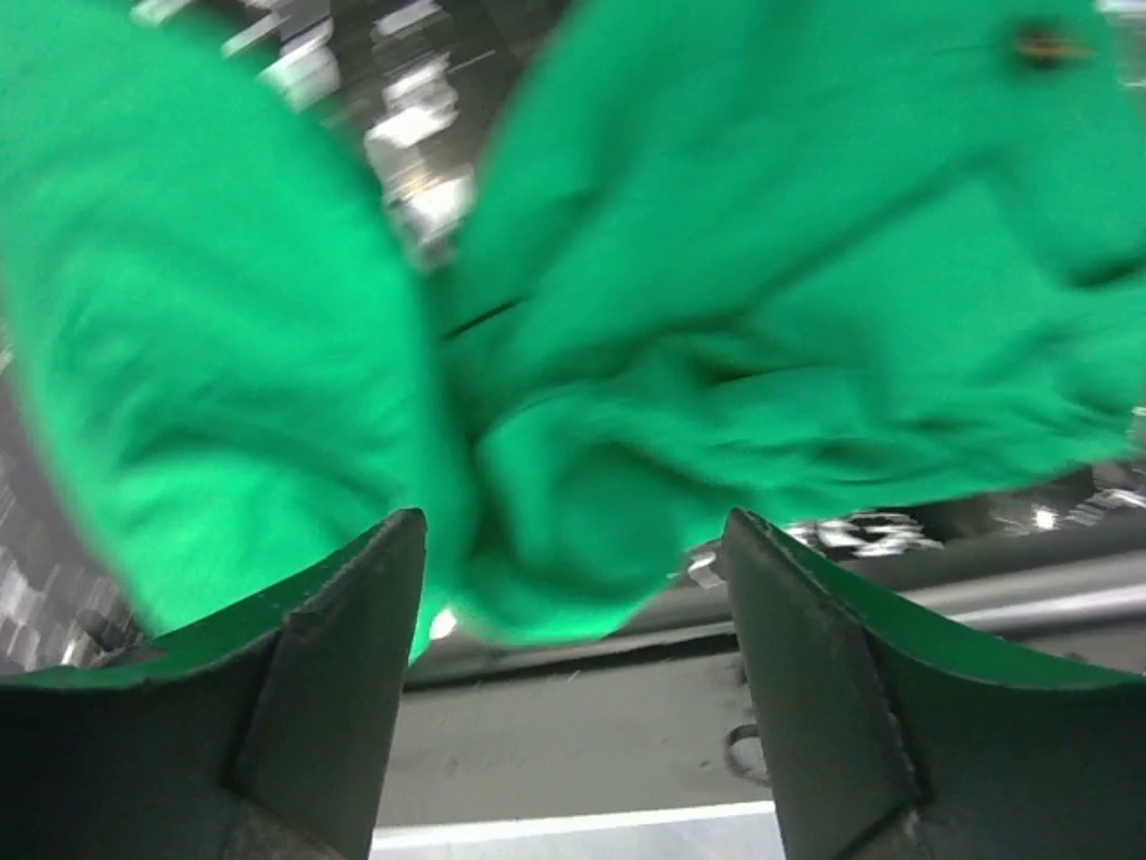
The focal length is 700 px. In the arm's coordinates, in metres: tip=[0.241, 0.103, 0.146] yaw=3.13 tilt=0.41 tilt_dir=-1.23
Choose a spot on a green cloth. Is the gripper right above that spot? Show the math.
Green cloth: at (801, 258)
Spot straight below the gripper: (624, 335)
Offset right in the picture ≈ 0.060 m
Offset up in the picture ≈ 0.028 m
Picture right, in the arm's axes = (cos(yaw), sin(yaw)) = (cos(3.13), sin(3.13)) = (-1.000, 0.012)
Picture up, in the arm's axes = (-sin(yaw), cos(yaw)) = (-0.012, -1.000)
Move = offset right × picture right + offset up × picture up = 0.060 × (-1.000, 0.012) + 0.028 × (-0.012, -1.000) = (-0.060, -0.027) m
New position = tip + move = (0.241, 0.103) + (-0.060, -0.027) = (0.181, 0.076) m
Distance to move = √((-0.060)² + (-0.027)²) = 0.066 m
Lined up (within 0.02 m)? 0.066 ≥ 0.02, so no
